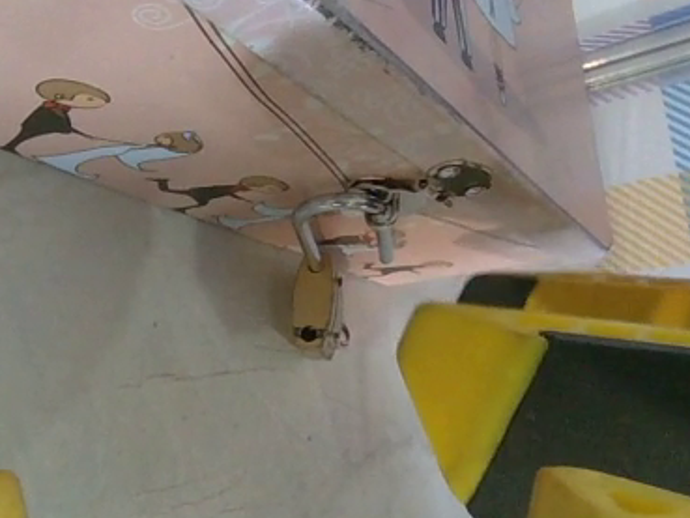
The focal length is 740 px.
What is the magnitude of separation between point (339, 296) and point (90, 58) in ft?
0.435

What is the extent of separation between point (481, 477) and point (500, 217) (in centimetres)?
9.0

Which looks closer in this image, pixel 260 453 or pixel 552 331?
pixel 552 331

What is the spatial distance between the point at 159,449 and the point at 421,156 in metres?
0.095

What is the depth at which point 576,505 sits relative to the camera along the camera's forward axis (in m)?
0.085

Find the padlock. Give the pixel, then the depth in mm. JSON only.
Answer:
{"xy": [316, 305], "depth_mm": 230}

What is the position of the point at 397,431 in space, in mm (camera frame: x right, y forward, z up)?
(20, 292, -67)

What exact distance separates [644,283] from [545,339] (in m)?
0.084

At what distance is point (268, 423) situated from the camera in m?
0.219

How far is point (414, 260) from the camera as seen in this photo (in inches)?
9.74

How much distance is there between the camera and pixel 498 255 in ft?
0.798

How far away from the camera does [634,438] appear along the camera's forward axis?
124 millimetres

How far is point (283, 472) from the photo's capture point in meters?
0.222

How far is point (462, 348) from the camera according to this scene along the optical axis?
5.65 inches

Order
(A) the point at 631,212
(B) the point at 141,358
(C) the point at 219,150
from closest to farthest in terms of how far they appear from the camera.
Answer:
(C) the point at 219,150 → (B) the point at 141,358 → (A) the point at 631,212

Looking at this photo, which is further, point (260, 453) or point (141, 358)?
point (260, 453)

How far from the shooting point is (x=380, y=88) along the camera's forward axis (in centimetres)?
13.3

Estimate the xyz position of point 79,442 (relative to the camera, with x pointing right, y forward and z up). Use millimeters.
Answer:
(-59, 158, -40)

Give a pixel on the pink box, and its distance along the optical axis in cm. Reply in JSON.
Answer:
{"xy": [57, 25], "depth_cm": 10.8}
